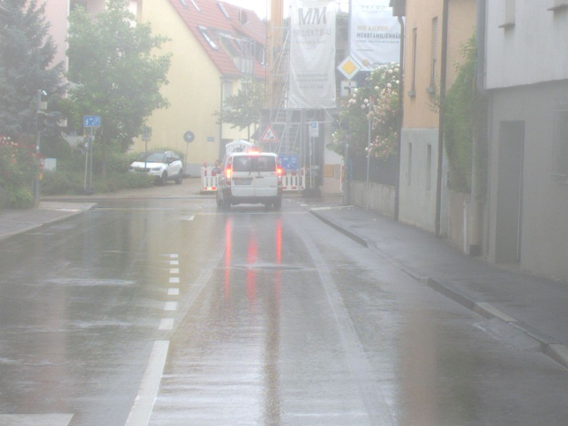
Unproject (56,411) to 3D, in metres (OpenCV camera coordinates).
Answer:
(-1.35, 1.17, 10.20)

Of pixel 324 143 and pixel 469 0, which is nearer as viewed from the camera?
pixel 469 0

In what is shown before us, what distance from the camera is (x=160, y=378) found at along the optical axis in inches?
473

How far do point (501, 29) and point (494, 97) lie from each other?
1040 millimetres

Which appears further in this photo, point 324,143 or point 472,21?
point 324,143

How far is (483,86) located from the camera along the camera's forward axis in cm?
2670

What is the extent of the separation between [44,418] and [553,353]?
198 inches

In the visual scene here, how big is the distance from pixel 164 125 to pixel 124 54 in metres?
4.83

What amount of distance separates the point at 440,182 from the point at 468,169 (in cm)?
524

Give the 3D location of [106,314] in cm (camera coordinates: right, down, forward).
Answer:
(-746, 424, 7239)

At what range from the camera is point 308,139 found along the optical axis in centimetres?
7102

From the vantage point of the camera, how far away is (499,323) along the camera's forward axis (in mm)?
15822

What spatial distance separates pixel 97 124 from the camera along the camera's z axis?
72.1 m

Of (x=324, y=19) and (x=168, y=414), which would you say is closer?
(x=168, y=414)

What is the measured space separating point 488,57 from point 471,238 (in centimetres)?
422

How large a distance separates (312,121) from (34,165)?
2159 centimetres

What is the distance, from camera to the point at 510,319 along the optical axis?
15.9 meters

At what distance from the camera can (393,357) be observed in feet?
178

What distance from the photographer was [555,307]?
16525 mm

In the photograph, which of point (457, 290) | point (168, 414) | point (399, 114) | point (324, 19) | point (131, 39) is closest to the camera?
point (168, 414)

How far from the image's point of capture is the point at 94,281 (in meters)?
72.4

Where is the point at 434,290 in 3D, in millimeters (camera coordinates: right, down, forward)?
(1768, 900, 20068)

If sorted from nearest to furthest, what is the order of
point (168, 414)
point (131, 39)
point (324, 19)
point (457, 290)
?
point (168, 414) < point (457, 290) < point (324, 19) < point (131, 39)
